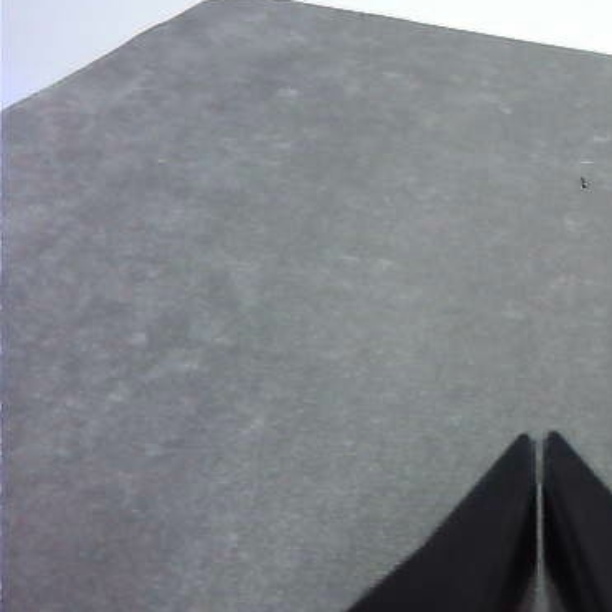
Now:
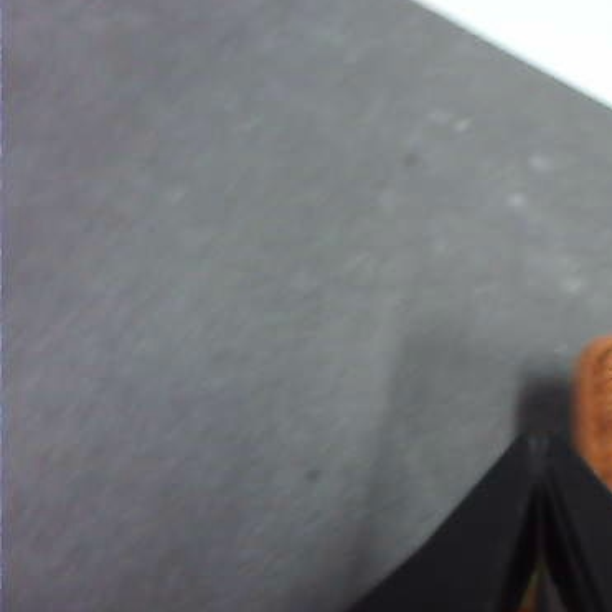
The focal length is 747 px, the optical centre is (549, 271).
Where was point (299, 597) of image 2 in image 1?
hidden
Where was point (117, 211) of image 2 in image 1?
[338, 289]
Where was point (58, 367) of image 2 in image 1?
[316, 431]
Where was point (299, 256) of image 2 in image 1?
[503, 291]
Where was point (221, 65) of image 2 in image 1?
[396, 147]
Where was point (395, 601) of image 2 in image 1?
on the gripper
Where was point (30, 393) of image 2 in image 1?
[297, 458]
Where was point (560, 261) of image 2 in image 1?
out of view
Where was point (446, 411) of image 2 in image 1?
out of view
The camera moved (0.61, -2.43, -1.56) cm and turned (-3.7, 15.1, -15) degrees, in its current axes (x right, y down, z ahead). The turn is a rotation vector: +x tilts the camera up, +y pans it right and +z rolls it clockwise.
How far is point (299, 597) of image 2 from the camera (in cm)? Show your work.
Match in image 1: hidden, so can't triangulate
Depth by eye ~ 24.5 cm
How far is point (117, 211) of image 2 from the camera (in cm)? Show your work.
Match in image 1: (338, 289)
Lens distortion: small
Without the rotation = (338, 289) rotated by (3.7, -15.1, 15) degrees = (113, 150)
Disparity in y = 150 - 211 = -61 px
Pixels from centre = 150 - 271 = -121 px
Depth = (focal length * move down - pixels from centre * move ahead) / disparity = (747 * (-2.43) - (-121) * (-1.56)) / (-61) = (-1815.21 - 188.76) / (-61) = -2003.97 / (-61) = 32.9 cm
